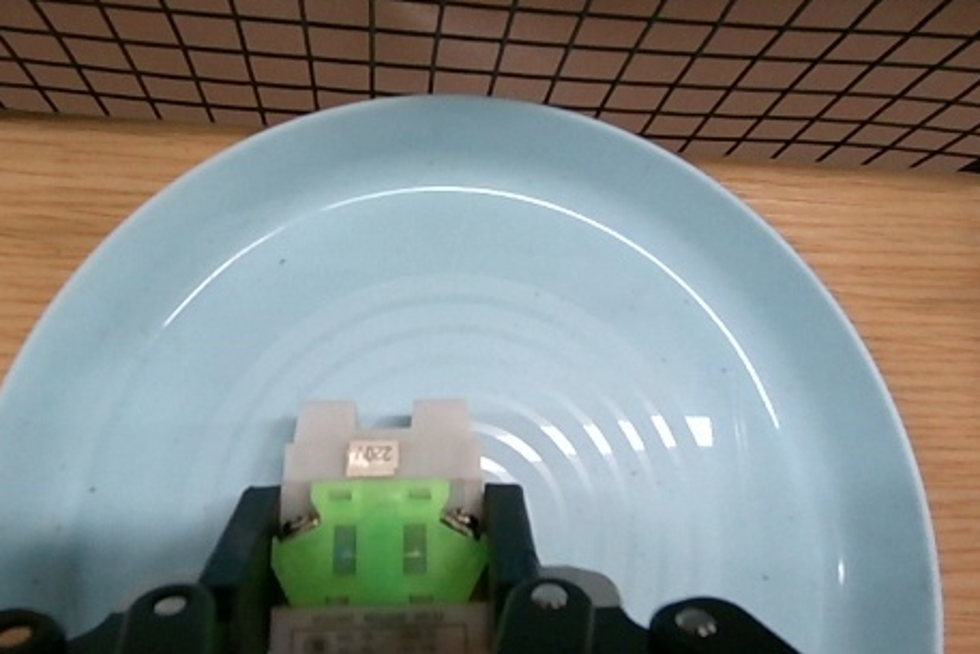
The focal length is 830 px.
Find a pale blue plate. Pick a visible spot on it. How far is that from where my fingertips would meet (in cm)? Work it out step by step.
Where the fingertips would meet: at (383, 533), depth ≈ 16.4 cm
Pale blue plate: at (689, 412), depth ≈ 18.7 cm
Forward = object depth - fingertip depth = 18.7 - 16.4 = 2.3 cm
Right of the fingertips ≈ 6.7 cm
Down from the fingertips ≈ -1.9 cm
Straight-line distance = √(forward² + right² + down²) = √(2.3² + 6.7² + (-1.9)²) = 7.3 cm
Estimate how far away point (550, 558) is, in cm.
17.5
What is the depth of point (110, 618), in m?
0.120
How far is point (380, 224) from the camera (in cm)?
19.0
